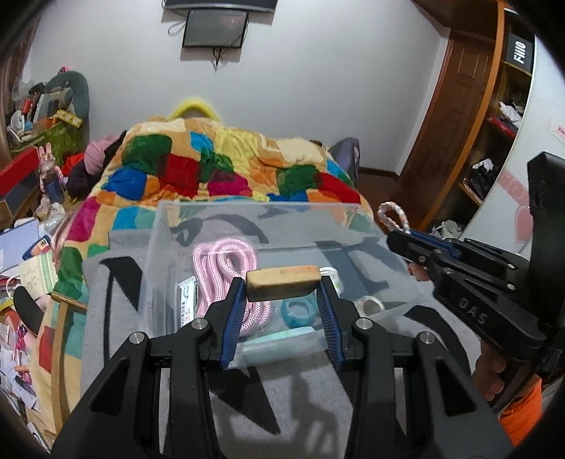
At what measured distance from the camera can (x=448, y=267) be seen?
0.10 metres

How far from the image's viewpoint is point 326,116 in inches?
64.34

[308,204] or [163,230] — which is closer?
[163,230]

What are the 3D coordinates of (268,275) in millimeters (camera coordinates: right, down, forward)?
(-7, 25, 111)

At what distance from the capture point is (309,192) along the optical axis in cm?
66.2

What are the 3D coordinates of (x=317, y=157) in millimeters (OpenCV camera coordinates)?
(138, -274, 807)

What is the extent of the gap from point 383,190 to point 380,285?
2.01 metres

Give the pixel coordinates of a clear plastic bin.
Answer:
[166, 247]

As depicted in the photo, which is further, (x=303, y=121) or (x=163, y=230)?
(x=303, y=121)

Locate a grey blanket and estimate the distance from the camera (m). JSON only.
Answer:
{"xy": [117, 304], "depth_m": 0.173}

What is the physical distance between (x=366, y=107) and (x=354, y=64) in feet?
1.45

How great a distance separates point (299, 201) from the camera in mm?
651

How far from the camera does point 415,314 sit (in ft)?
0.80

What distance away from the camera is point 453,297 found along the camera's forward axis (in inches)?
3.37

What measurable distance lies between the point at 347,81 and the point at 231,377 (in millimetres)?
1929

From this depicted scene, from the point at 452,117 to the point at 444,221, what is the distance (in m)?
1.07

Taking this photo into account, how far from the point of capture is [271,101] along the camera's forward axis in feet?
4.73

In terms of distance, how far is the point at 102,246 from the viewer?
34.2 cm

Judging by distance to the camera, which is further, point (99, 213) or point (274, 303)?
point (99, 213)
